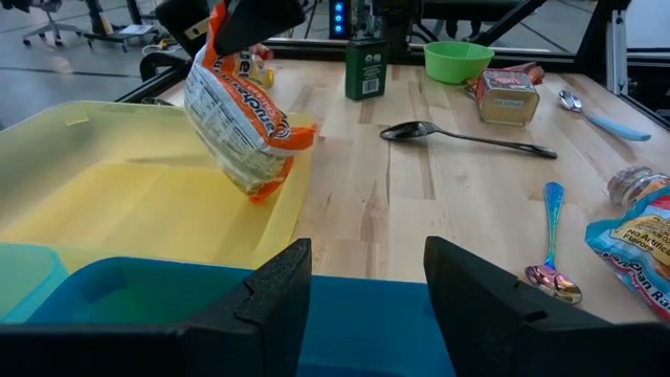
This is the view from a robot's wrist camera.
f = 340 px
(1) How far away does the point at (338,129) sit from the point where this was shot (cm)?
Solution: 44.8
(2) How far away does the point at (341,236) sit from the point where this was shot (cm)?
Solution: 28.3
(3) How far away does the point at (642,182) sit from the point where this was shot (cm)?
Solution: 29.0
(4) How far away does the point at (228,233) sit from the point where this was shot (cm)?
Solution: 28.5
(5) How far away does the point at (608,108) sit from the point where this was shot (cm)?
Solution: 51.3
